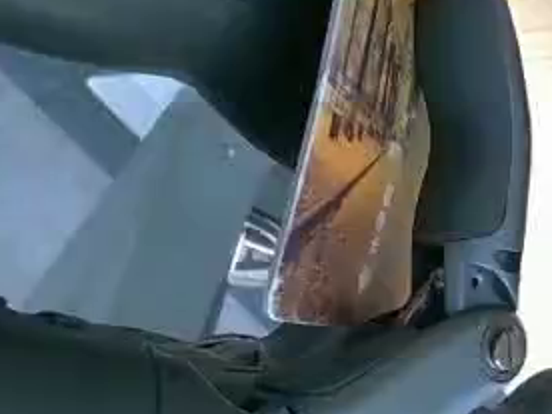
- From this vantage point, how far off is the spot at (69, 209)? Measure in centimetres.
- 213.1 cm.
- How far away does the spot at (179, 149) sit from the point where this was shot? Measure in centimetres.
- 140.7 cm.
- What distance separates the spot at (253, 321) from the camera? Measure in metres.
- 2.443 m.
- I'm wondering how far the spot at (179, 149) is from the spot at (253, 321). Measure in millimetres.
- 1117 mm.
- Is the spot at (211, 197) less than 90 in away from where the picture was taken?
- Yep.
